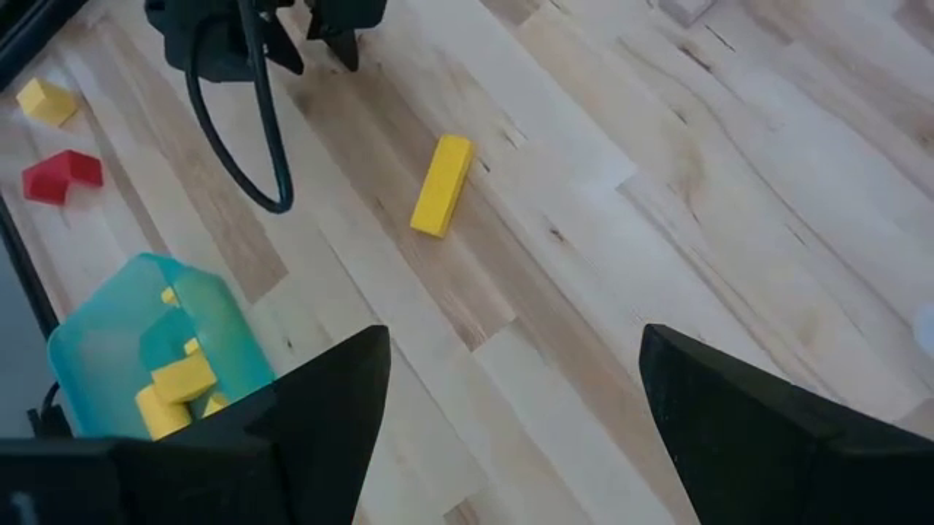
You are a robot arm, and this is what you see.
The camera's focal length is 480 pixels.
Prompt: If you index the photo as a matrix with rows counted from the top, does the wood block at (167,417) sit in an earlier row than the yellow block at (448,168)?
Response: No.

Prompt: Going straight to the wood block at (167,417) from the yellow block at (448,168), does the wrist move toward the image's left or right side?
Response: Left.

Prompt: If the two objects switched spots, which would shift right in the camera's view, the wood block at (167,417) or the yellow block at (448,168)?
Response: The wood block.

